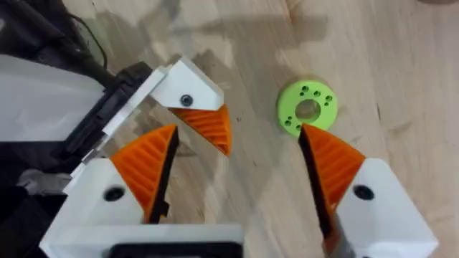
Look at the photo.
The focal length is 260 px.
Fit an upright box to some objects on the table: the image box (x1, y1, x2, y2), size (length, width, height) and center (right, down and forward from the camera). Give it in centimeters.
- green round disc: [277, 80, 338, 137]; [8.6, 8.0, 2.1]; [11.7, -3.5, 40.1] cm

